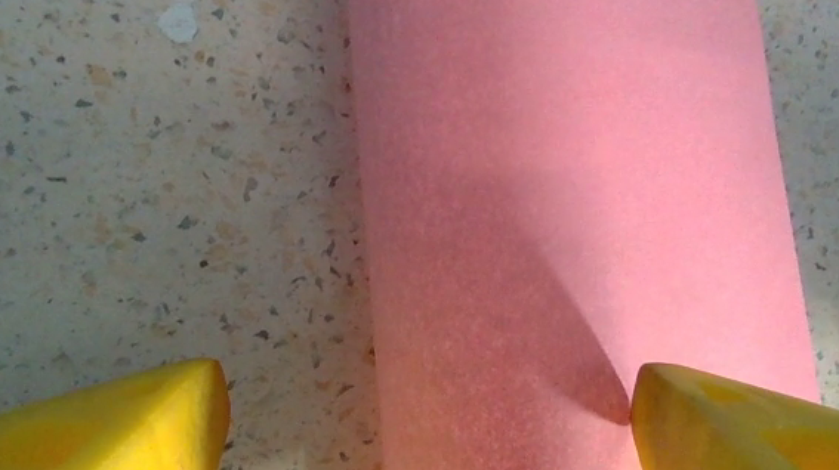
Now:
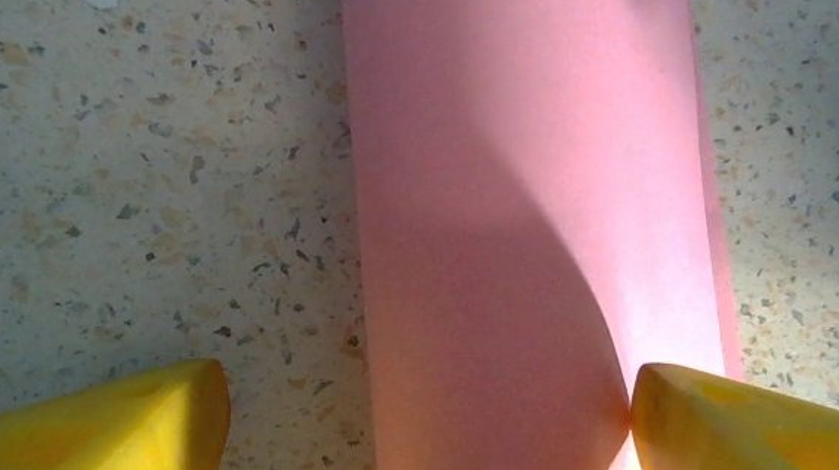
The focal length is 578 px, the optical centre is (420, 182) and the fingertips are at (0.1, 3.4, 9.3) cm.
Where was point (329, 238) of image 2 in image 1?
[358, 258]
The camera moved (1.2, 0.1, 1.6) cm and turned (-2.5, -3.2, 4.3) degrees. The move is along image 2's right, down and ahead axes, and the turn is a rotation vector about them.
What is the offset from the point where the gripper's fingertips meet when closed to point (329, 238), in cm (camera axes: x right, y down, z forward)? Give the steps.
Match in image 1: (358, 258)
Lens distortion: small
Without the rotation = (358, 258) rotated by (2.5, 3.2, -4.3) degrees = (396, 235)
Parallax in x = 396 - 329 = 67 px
Pixels from centre = 396 - 420 = -24 px
Depth = (focal length * move right - pixels from centre * move ahead) / parallax = (578 * 1.2 - (-24) * 1.6) / 67 = (693.6 - (-38.4)) / 67 = 732 / 67 = 10.9 cm
Right of the camera = (x - centre x) * depth / focal length = (329 - 420) * 10.9 / 578 = -1.7 cm
Down from the camera = (y - centre y) * depth / focal length = (238 - 182) * 10.9 / 578 = 1.1 cm
From the fingertips = (right, down, depth) - fingertips = (-1.7, 1.1, 10.9) - (0.1, 3.4, 9.3) = (-1.8, -2.3, 1.6) cm
If I closed now, would that point be between the fingertips? no
